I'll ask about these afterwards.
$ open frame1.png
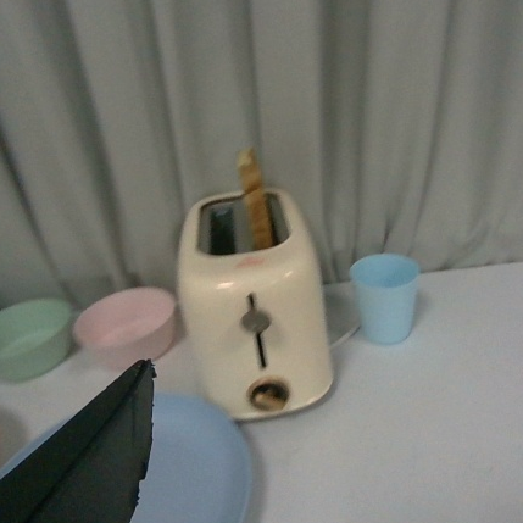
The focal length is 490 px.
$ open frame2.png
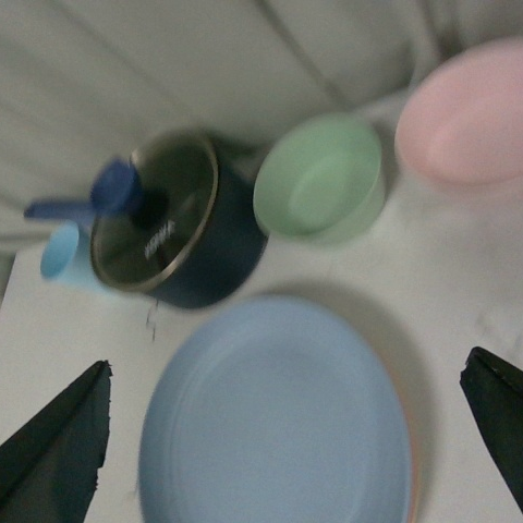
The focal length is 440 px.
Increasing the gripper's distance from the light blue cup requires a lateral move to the right.
